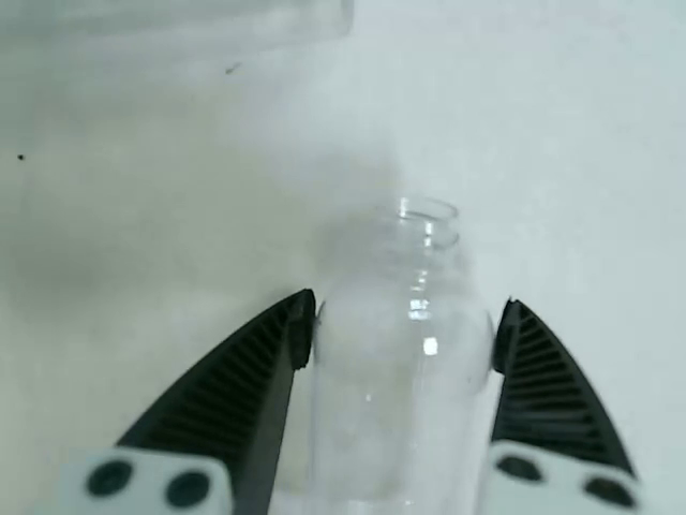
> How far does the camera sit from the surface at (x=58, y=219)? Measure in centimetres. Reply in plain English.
The range from the camera to the surface at (x=58, y=219) is 13.1 centimetres.
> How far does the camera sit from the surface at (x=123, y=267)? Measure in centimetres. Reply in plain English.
The distance between the lens and the surface at (x=123, y=267) is 13.6 centimetres.
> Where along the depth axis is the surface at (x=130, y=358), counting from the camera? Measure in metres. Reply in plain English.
Along the camera's viewing axis, the surface at (x=130, y=358) is 0.143 metres out.
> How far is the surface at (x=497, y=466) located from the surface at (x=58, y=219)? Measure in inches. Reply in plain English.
Straight-line distance, the surface at (x=497, y=466) to the surface at (x=58, y=219): 4.9 inches.
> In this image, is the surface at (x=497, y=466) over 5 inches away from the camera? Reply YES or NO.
NO.
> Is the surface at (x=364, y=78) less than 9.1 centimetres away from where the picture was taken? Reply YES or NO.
NO.
